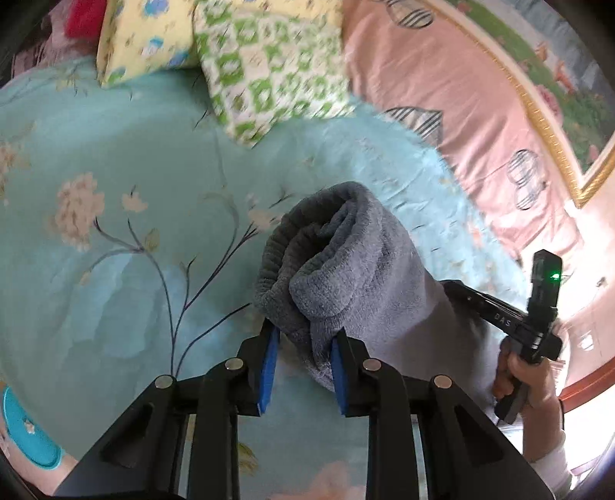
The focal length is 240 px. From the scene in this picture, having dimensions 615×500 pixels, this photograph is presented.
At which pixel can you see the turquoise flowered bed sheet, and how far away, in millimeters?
(115, 269), 125 millimeters

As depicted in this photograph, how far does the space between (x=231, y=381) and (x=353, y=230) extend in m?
0.085

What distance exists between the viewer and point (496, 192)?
499 mm

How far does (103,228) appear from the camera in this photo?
130 mm

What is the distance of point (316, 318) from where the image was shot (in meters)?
0.103

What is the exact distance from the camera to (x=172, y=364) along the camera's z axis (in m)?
0.119

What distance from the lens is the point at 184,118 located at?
0.752ft

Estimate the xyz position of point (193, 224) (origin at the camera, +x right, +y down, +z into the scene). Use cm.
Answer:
(-8.8, -2.7, 17.5)

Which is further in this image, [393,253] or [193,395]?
[393,253]

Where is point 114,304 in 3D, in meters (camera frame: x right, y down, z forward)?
(-0.122, 0.030, 0.115)

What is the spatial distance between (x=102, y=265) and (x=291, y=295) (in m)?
0.136

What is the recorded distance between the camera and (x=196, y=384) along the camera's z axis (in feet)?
0.230

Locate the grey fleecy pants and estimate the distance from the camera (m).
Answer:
(358, 277), 0.107 m

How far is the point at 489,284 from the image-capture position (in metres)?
0.426

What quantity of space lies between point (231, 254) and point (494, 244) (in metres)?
0.742

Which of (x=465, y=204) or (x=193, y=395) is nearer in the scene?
(x=193, y=395)

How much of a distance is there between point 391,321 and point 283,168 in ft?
0.694

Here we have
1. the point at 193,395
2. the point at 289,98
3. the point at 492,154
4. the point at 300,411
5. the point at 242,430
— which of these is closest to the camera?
the point at 193,395

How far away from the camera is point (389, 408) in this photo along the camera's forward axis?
0.180 feet
